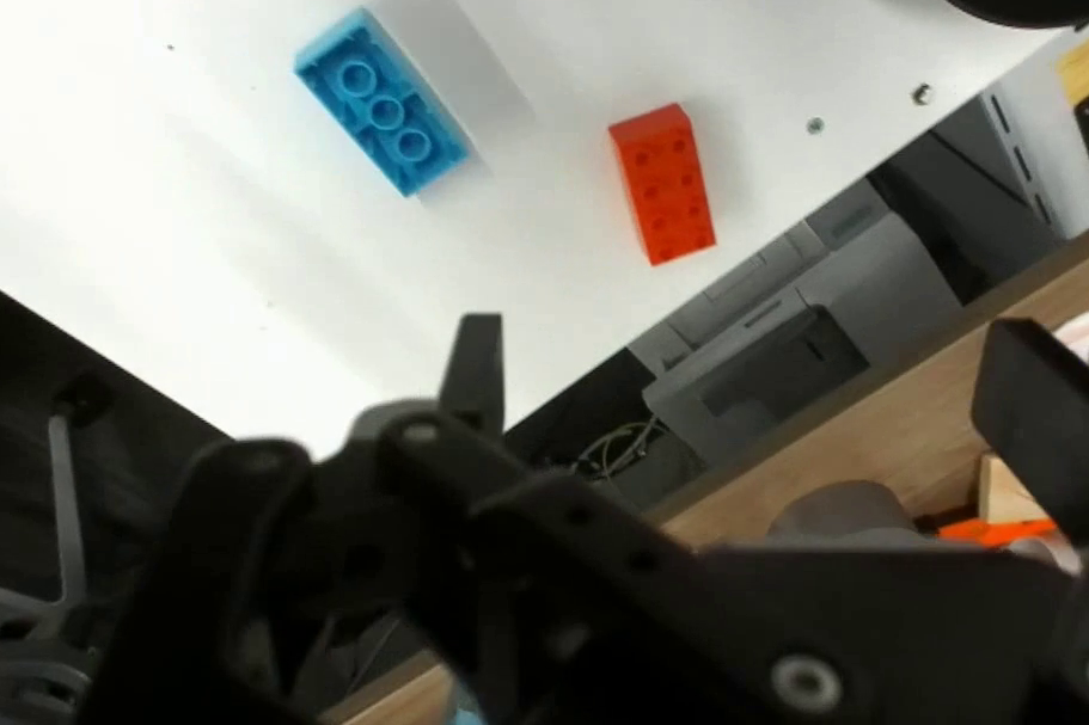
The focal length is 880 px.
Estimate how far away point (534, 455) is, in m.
1.391
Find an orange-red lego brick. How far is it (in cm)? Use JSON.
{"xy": [662, 185], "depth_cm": 36.6}
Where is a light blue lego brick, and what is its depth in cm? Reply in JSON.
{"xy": [381, 102], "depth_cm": 33.4}
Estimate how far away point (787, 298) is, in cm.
107.5
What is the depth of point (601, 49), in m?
0.354
